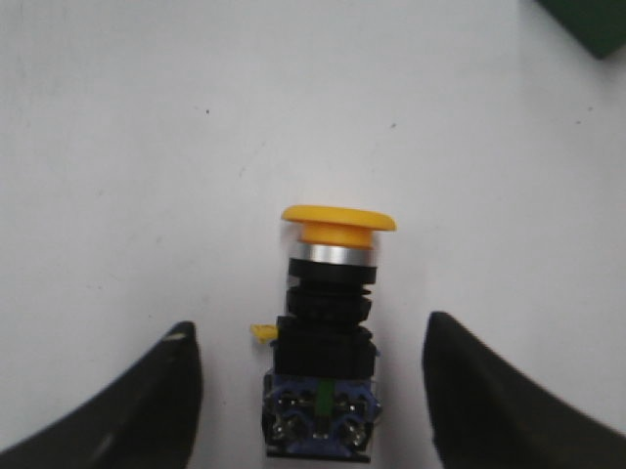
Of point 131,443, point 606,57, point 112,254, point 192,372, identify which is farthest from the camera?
point 606,57

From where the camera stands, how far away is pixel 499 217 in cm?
18.6

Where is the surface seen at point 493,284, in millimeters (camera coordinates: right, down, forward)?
(70, 23, 184)

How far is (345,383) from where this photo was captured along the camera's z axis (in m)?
0.147

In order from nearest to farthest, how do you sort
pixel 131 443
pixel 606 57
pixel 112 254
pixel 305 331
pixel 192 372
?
pixel 131 443
pixel 192 372
pixel 305 331
pixel 112 254
pixel 606 57

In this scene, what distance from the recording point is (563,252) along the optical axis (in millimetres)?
188

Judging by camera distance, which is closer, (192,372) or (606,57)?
(192,372)

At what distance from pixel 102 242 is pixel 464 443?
0.430 feet

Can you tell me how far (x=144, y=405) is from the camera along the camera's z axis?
3.12 inches

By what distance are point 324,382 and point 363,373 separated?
0.040 feet

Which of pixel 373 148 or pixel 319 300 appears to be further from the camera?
pixel 373 148

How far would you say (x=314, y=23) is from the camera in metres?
0.182

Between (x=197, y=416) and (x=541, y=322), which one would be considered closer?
(x=197, y=416)

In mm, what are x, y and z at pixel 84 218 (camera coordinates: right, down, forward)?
(-78, -2, 168)

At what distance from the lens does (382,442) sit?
17.6cm

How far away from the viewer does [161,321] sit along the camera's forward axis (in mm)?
169

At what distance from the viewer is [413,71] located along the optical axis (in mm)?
186

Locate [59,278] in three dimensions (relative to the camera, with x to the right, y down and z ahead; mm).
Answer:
(-85, 19, 165)

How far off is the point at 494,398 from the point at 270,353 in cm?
10.6

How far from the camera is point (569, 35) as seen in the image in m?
0.194

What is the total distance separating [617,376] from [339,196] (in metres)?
0.129

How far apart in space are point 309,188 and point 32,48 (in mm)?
109

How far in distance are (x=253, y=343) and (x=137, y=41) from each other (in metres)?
0.116
